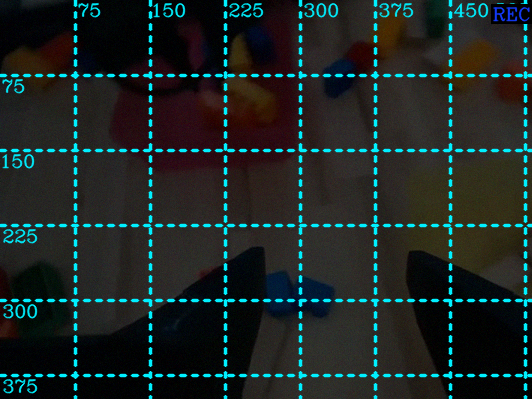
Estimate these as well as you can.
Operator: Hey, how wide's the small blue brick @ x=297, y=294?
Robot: Best guess: 33 millimetres.
